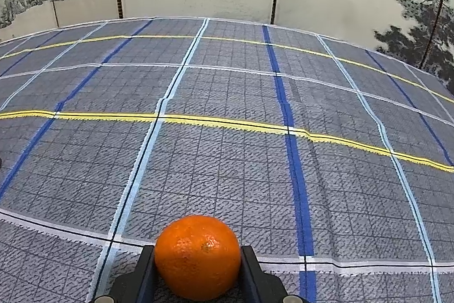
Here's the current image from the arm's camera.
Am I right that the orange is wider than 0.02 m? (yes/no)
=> yes
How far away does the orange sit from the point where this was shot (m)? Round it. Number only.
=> 0.10
